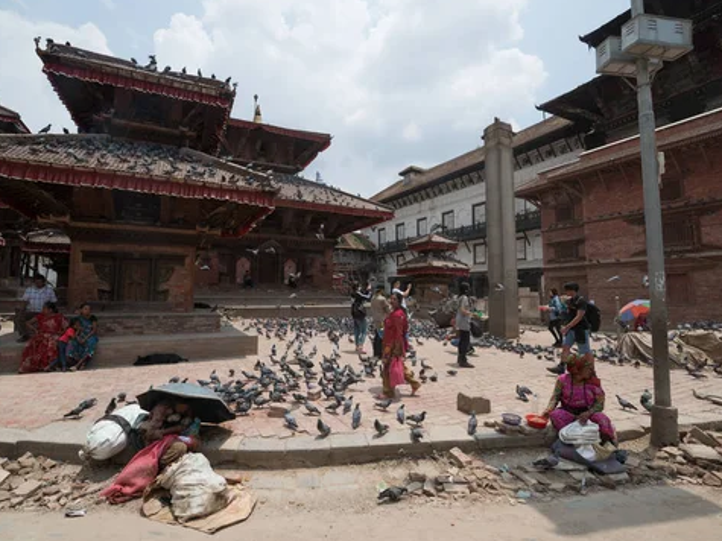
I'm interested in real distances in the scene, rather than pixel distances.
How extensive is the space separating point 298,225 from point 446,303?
8.19 meters

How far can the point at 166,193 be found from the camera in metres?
7.52

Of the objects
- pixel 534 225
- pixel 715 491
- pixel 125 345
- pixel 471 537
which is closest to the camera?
pixel 471 537

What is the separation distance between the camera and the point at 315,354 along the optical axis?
363 inches

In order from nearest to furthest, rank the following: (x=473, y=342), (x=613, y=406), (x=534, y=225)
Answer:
1. (x=613, y=406)
2. (x=473, y=342)
3. (x=534, y=225)

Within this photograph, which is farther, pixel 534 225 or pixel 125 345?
pixel 534 225

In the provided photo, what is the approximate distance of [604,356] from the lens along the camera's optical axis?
9.83m

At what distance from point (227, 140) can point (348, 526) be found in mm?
20709

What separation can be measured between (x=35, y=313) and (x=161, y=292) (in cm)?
250

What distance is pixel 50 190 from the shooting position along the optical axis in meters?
7.89

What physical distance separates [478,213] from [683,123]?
16538 millimetres

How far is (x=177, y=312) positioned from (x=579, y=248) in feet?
71.0

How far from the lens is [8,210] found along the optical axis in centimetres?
1698

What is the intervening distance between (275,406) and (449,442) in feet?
7.44

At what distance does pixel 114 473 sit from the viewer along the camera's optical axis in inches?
145

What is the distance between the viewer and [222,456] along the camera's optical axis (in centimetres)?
388

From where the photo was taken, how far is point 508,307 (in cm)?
1316

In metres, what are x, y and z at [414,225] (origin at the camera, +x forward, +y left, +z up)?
(39.87, -5.44, 4.81)

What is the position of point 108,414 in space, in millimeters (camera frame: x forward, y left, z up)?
(3950, 2749, -1553)

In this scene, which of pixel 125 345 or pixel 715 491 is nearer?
pixel 715 491

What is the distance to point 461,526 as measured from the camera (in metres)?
3.09

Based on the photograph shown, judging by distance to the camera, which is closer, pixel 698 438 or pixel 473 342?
pixel 698 438

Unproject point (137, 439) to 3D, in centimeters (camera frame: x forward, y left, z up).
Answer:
(376, 230, -173)
